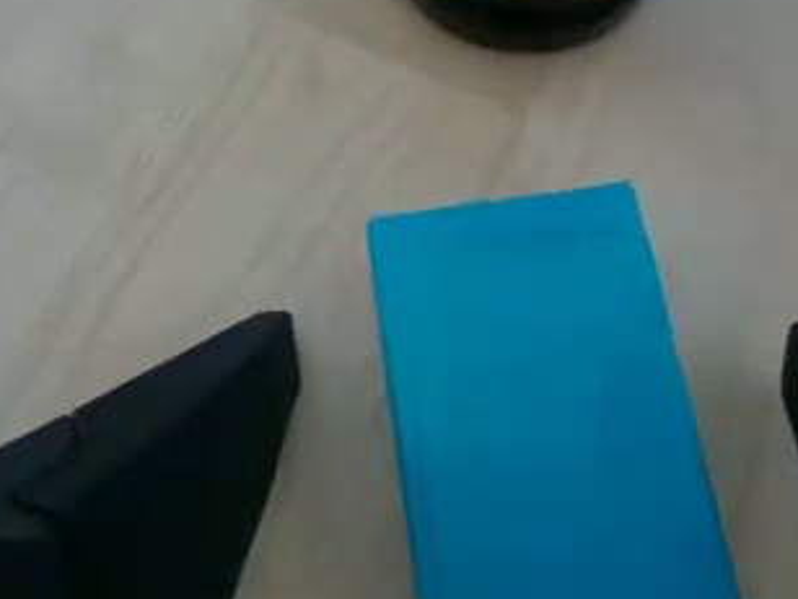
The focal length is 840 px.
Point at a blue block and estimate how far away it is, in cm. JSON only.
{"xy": [566, 540], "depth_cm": 8.6}
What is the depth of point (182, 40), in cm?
12.4
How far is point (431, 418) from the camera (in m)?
0.090
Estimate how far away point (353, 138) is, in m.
0.120
